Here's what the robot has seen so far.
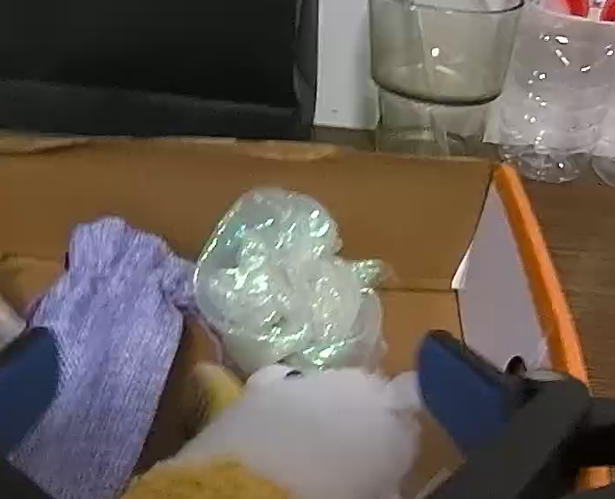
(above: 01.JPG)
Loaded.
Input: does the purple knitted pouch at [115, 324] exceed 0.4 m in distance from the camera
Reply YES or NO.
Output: NO.
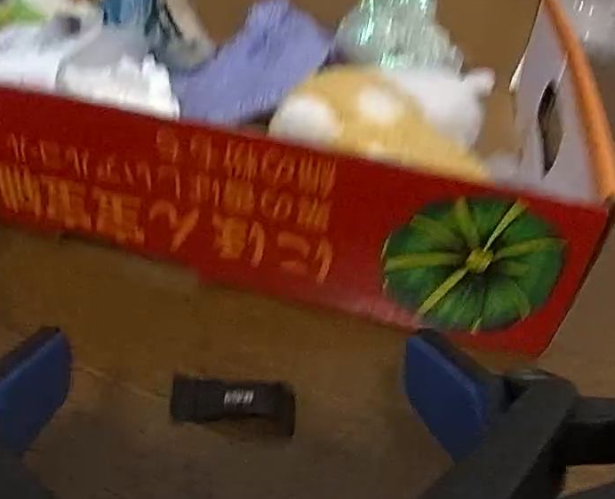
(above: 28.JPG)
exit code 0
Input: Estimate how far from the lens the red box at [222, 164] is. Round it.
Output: About 0.21 m.
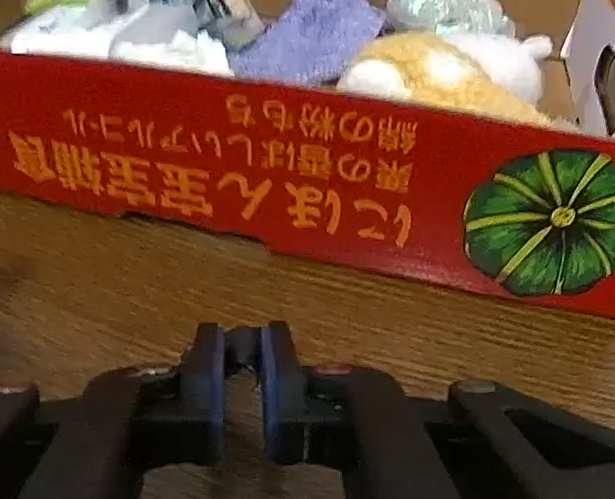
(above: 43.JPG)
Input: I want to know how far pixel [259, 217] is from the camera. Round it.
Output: The depth is 0.23 m.
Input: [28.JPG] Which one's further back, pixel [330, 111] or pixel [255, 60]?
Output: That would be pixel [255, 60].
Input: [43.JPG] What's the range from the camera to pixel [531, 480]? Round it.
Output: Roughly 0.07 m.
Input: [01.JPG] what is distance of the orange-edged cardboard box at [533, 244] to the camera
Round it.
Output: Close to 0.21 m.
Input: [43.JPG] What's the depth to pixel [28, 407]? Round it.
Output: Maybe 0.08 m.
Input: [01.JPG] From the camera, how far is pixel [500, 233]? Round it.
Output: It's about 0.25 m away.
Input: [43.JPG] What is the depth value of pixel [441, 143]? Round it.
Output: 0.19 m or so.
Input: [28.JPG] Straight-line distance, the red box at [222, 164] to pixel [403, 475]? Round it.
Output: 0.11 m
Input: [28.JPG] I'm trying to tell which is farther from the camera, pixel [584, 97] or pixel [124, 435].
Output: Pixel [584, 97] is the more distant one.
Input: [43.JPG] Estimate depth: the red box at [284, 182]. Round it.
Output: I'd estimate 0.21 m.
